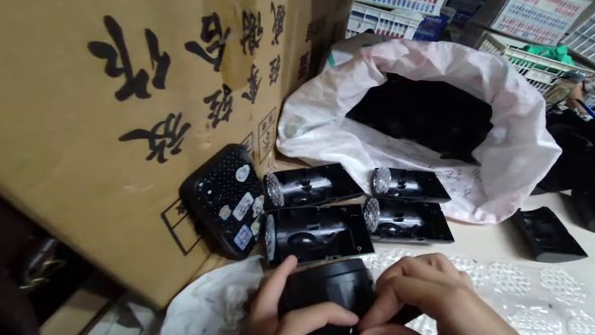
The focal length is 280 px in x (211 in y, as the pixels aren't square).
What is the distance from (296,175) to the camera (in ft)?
1.26

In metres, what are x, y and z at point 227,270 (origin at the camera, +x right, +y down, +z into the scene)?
(-0.060, 0.127, 0.289)

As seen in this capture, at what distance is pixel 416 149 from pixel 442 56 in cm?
27.7

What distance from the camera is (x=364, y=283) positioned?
22.7 cm

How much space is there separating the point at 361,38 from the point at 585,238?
59.0cm

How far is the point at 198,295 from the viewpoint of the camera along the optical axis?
10.74 inches

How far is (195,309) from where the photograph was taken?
262 millimetres

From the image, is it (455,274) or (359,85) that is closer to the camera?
(455,274)

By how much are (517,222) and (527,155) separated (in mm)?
143

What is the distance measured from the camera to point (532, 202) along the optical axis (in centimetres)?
44.9

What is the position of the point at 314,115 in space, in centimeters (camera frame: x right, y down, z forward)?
(2.6, -9.5, 37.8)

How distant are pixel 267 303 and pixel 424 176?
1.070 feet

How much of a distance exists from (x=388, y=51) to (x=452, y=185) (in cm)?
30.3

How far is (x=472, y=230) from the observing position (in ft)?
1.21

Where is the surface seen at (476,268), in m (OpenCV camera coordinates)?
(0.230, 0.175, 0.319)

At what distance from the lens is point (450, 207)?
0.40m

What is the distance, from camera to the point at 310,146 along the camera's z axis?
413mm

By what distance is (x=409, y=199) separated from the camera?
0.36 m

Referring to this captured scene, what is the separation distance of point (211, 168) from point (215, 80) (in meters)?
0.08
